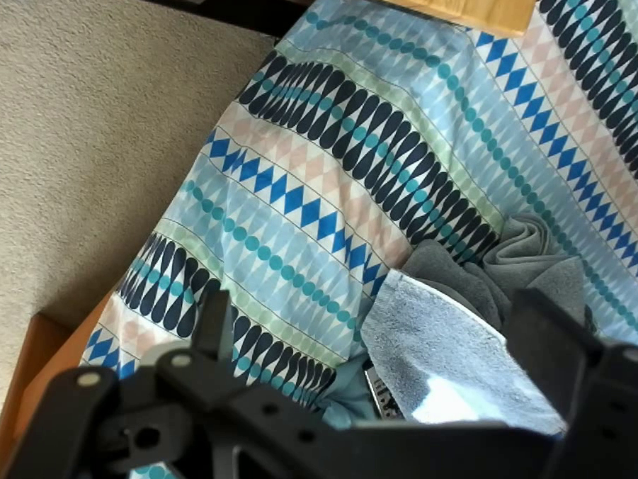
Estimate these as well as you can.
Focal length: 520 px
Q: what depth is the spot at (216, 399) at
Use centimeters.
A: ~9.5 cm
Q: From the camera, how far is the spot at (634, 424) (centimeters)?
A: ~9.2 cm
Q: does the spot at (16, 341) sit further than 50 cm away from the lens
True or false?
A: true
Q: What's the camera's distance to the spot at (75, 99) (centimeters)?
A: ~101.0 cm
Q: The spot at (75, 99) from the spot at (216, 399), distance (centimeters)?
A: ~107.6 cm
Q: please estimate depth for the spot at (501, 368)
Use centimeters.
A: ~61.3 cm
